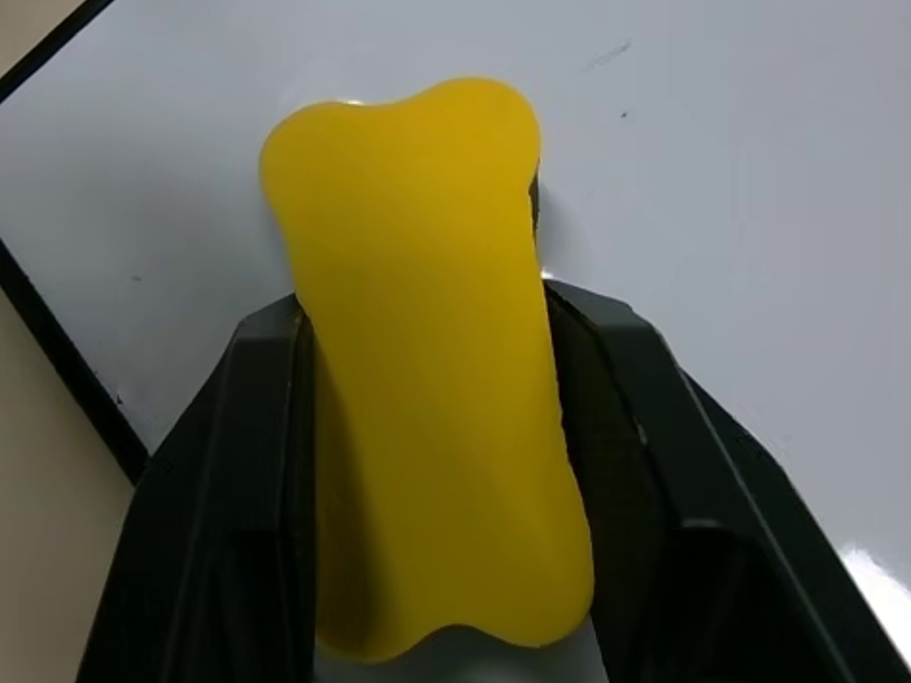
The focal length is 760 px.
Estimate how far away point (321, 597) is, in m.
0.083
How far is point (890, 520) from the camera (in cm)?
8.6
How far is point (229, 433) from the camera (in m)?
0.068
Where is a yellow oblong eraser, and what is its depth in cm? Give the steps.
Location: (450, 514)
Edges: (394, 105), (457, 622)
Size in pixels = √((457 - 394)² + (622 - 105)²) = 521 px
True size ≈ 6.0 cm
Depth = focal length · true size / size in pixels = 760 · 6.0 / 521 = 8.8 cm
